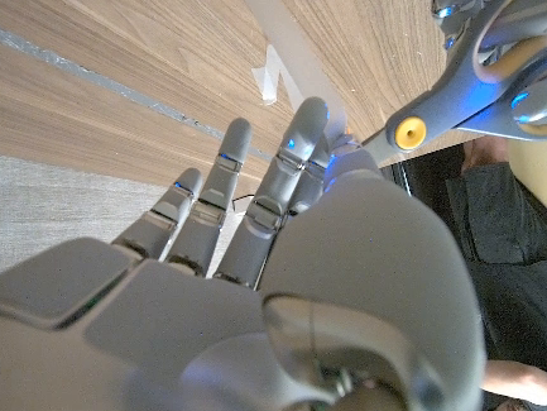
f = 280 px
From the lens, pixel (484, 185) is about 45 in away.
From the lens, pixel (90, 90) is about 13 in away.
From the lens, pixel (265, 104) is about 17 in away.
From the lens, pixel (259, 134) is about 20 in away.
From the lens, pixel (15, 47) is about 11 in away.
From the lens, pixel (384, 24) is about 13 in away.
